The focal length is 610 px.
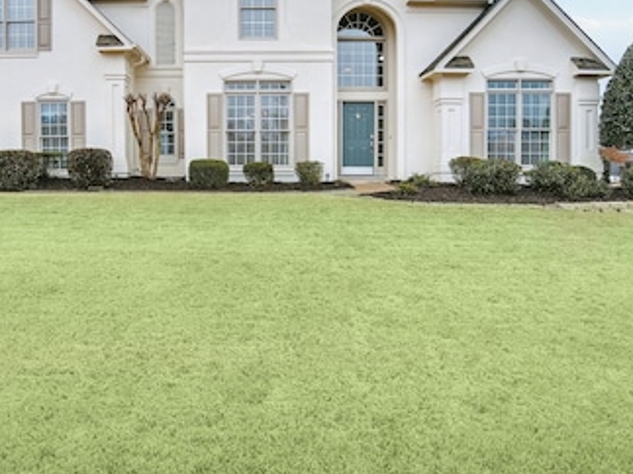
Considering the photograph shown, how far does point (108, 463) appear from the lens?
3361 millimetres

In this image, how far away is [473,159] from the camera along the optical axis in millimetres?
17060

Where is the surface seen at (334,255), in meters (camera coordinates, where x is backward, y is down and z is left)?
(-8.38, 0.23, -0.20)

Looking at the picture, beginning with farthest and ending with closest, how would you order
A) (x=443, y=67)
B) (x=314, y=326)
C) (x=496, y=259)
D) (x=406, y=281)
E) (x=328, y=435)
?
1. (x=443, y=67)
2. (x=496, y=259)
3. (x=406, y=281)
4. (x=314, y=326)
5. (x=328, y=435)

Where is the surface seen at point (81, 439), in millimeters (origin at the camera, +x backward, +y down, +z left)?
(-3565, 1199, 1403)

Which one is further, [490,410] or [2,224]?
[2,224]

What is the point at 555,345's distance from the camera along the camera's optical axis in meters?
5.67

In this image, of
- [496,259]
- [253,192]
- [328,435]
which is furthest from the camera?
[253,192]

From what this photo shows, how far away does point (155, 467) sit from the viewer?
3367 millimetres

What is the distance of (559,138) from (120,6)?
13717 millimetres

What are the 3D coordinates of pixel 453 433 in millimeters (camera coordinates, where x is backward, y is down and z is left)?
(-3998, 1185, -806)

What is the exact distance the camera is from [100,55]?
16.6 meters

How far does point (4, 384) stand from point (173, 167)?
14834mm

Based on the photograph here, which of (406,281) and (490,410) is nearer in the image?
(490,410)

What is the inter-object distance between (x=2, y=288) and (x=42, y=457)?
11.8 feet

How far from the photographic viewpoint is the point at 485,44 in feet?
58.8

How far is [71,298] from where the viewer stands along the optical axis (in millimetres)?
6114

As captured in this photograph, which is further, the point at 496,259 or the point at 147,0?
the point at 147,0

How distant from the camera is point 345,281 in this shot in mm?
7207

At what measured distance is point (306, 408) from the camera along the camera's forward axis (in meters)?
4.18

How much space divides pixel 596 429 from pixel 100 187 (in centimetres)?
1356

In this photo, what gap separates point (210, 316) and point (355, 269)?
247 cm

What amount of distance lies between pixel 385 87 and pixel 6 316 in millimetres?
15611
